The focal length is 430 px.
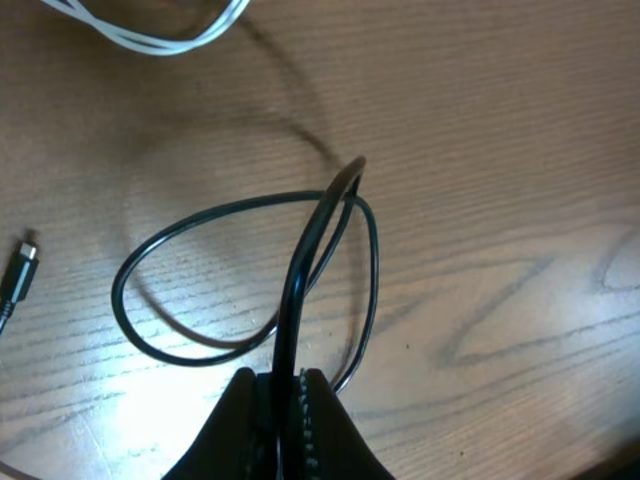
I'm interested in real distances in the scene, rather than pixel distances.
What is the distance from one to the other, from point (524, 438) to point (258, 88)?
1.037 feet

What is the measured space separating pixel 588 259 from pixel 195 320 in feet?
0.944

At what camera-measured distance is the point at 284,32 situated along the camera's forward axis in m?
0.219

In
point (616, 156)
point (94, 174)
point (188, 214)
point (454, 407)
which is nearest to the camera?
point (94, 174)

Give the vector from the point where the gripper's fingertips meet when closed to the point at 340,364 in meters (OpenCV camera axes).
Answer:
(0.021, 0.041, 0.168)

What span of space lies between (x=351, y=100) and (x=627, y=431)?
37.0cm

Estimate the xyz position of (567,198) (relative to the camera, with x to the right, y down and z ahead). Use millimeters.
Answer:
(172, -29, 318)

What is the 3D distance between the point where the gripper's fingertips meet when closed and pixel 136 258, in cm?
14.0

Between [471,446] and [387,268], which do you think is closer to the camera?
[387,268]

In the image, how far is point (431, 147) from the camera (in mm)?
265

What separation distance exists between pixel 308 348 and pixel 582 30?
27.4 cm

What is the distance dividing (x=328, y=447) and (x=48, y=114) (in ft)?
0.625

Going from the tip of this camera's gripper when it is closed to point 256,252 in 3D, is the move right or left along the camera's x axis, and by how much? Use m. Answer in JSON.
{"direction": "left", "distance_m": 0.025}

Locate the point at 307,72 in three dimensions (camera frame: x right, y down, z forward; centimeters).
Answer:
(-0.7, -8.8, 22.7)

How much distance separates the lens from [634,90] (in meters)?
0.328

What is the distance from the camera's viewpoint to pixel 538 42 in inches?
11.29

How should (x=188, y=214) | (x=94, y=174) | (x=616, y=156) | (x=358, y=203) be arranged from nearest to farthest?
(x=94, y=174) → (x=188, y=214) → (x=358, y=203) → (x=616, y=156)

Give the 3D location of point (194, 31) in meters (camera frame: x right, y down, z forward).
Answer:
(-0.060, -0.100, 0.201)

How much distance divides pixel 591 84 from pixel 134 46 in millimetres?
296

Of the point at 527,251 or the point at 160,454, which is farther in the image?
the point at 527,251

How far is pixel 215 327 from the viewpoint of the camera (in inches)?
8.96

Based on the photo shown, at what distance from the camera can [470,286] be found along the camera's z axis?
0.964 ft

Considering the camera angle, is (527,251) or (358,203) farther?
(527,251)

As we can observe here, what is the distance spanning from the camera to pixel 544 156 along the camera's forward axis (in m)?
0.304

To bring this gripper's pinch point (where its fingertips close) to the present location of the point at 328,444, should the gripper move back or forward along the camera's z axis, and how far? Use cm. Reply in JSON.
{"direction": "back", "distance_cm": 3.2}

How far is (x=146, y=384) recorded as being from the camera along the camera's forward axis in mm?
217

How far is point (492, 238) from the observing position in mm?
295
